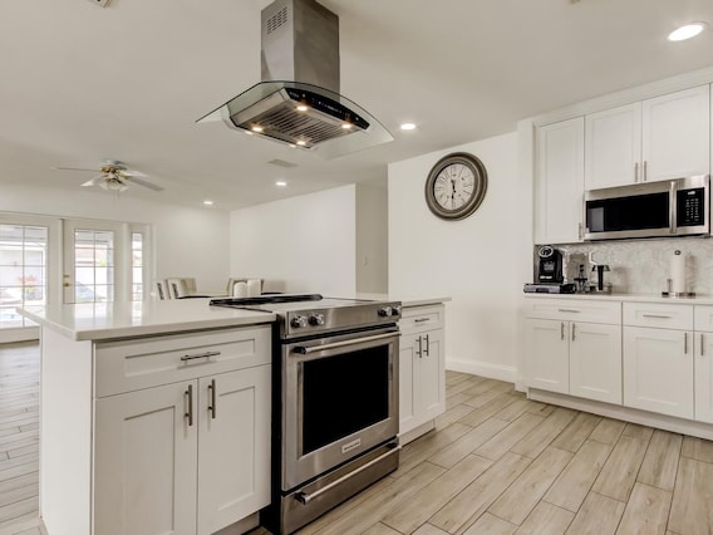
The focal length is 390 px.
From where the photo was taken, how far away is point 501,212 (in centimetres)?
382

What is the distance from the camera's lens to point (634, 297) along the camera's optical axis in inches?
108

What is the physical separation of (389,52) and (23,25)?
2041 millimetres

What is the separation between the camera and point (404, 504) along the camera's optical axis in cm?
183

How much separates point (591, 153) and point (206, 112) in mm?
3227

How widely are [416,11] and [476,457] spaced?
2.51 m

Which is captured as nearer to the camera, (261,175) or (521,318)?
(521,318)

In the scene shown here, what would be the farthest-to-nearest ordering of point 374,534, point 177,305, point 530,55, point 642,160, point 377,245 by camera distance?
point 377,245 → point 642,160 → point 530,55 → point 177,305 → point 374,534

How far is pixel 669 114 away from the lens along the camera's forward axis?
2764mm

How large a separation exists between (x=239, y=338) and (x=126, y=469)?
55 centimetres

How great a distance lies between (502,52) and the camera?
2395 mm

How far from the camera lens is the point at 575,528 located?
164cm

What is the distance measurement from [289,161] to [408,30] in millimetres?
2817

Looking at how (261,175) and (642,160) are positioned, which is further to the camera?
(261,175)

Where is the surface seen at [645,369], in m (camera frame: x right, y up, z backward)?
(2.02, -0.71, -2.66)

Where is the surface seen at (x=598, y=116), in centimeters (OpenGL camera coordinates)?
(194, 121, -307)

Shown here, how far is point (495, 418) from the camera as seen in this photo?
2854 mm

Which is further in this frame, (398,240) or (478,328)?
(398,240)

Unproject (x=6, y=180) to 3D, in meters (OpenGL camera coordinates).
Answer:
(-5.14, 1.28, -5.74)

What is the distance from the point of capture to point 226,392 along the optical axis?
153cm

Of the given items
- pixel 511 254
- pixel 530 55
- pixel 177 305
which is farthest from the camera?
pixel 511 254

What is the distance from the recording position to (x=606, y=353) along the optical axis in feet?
9.26

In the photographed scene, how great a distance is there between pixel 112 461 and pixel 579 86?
11.5ft
